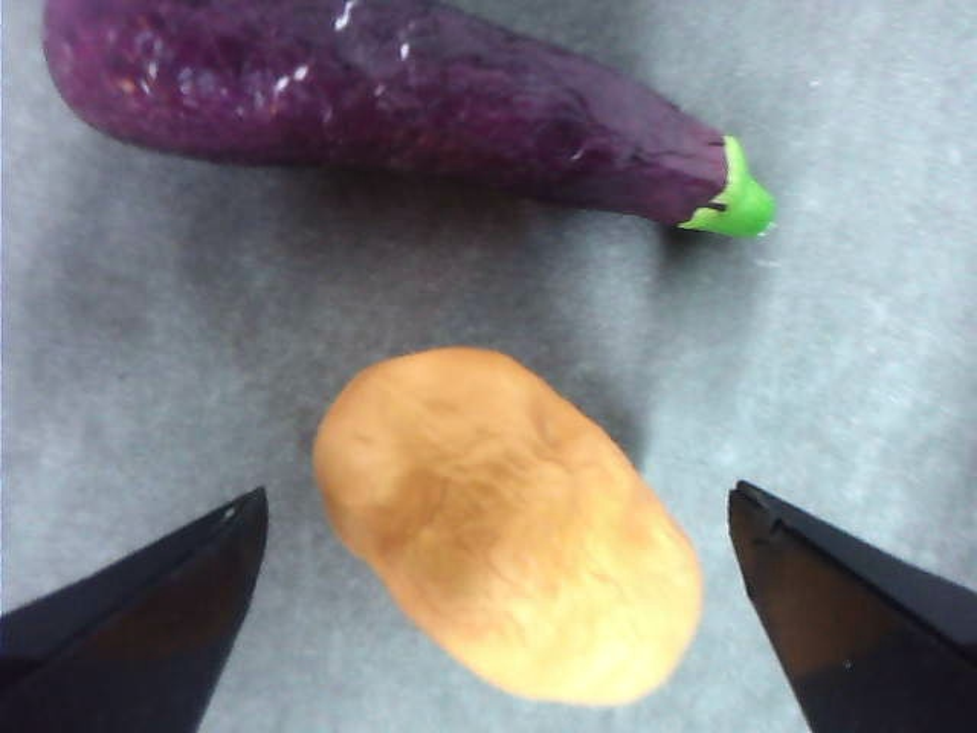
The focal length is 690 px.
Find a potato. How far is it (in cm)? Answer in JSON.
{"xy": [512, 529], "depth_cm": 13.1}
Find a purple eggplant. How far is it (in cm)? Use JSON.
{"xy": [380, 101], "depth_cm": 13.6}
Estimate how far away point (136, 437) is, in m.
0.159
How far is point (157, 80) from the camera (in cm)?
12.7
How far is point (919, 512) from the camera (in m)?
0.240
